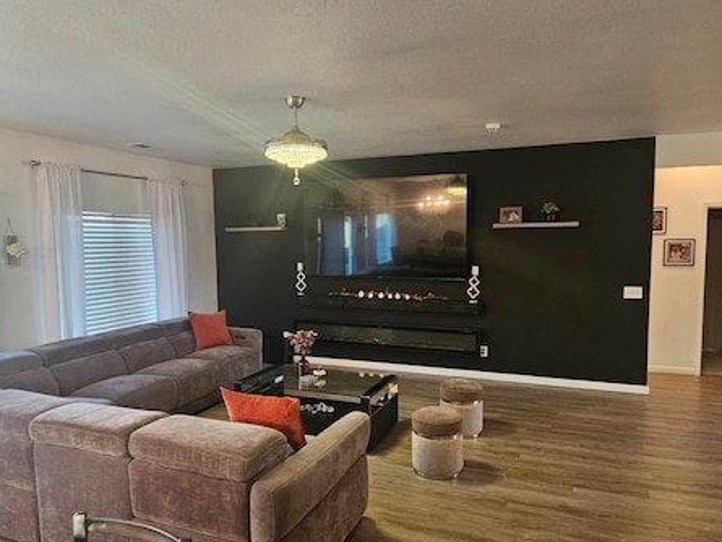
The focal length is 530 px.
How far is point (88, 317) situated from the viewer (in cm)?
585

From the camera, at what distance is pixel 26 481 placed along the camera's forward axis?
274 centimetres

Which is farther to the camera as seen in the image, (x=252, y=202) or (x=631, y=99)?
(x=252, y=202)

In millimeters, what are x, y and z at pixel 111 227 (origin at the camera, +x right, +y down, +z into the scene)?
(-2922, -495, 6203)

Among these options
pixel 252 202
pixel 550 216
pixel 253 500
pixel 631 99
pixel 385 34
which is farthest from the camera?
pixel 252 202

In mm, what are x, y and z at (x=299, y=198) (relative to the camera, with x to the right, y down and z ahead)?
(-846, -972, 7284)

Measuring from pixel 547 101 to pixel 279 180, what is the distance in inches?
162

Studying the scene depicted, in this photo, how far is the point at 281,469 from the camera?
2.36m

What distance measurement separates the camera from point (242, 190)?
7663 mm

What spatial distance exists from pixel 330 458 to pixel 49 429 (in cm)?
143

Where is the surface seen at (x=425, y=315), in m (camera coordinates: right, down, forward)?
(0.81, 0.57, 6.69)

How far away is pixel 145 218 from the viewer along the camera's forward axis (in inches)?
261

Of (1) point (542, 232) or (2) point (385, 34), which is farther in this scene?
(1) point (542, 232)

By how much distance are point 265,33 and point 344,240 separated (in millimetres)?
4229

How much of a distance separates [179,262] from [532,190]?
4.51 meters

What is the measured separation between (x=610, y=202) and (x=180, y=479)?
523 cm

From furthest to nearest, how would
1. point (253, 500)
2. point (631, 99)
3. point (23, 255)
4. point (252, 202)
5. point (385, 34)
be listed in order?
point (252, 202)
point (23, 255)
point (631, 99)
point (385, 34)
point (253, 500)

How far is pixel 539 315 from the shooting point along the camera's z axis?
617 cm

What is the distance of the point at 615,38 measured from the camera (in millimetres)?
2879

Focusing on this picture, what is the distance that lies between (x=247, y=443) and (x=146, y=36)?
7.01 feet

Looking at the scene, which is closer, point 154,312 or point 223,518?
point 223,518

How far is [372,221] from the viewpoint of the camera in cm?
672

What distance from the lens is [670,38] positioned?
2.89 meters
